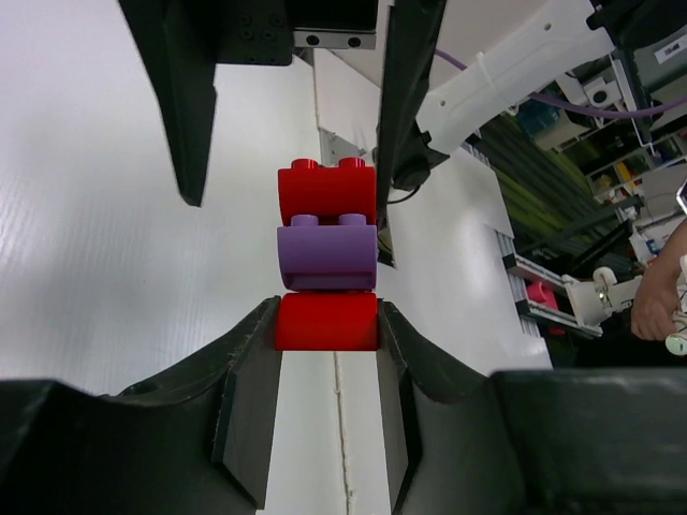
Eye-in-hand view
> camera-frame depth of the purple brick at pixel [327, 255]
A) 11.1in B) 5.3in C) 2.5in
B) 5.3in
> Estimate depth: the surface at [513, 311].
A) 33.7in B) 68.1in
A) 33.7in
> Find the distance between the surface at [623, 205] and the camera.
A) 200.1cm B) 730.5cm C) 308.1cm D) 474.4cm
C) 308.1cm
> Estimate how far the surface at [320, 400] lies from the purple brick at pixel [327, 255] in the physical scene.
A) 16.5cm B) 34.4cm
B) 34.4cm
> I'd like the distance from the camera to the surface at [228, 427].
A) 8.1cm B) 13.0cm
A) 8.1cm
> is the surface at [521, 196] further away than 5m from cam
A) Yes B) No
B) No
